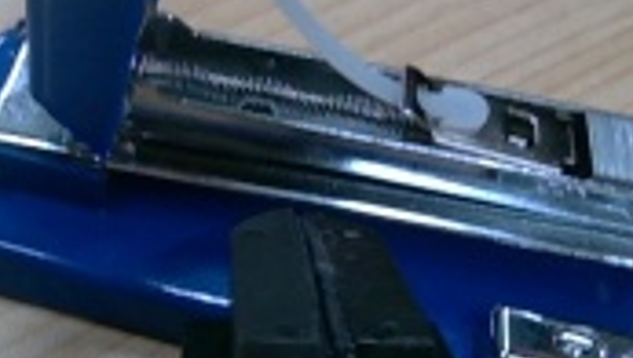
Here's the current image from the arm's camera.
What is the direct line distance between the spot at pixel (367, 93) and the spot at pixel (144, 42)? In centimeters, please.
3.1
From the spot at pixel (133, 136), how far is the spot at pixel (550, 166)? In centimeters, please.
5.7
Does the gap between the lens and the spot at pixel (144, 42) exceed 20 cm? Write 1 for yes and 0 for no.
0
